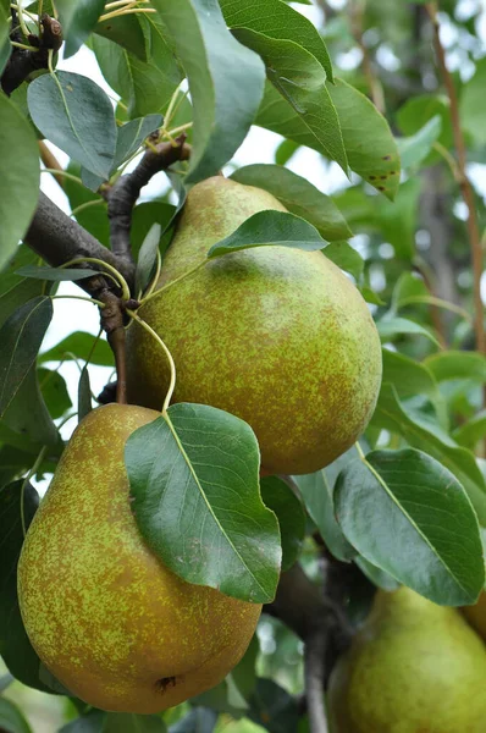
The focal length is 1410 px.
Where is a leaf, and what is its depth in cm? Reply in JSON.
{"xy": [205, 503], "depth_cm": 44.4}
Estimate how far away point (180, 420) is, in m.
0.458
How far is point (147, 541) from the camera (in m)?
0.437
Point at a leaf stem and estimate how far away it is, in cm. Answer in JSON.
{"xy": [166, 353], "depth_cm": 48.1}
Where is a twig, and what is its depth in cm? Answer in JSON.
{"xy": [133, 189], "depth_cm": 55.5}
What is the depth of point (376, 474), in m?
0.560
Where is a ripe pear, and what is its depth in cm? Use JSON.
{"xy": [119, 588], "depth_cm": 43.1}
